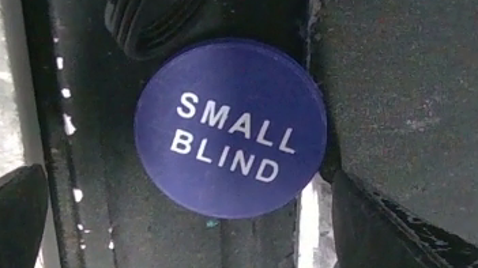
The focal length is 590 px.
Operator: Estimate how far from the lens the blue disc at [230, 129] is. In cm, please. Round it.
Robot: 14 cm
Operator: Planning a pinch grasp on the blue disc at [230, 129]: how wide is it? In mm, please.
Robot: 47 mm
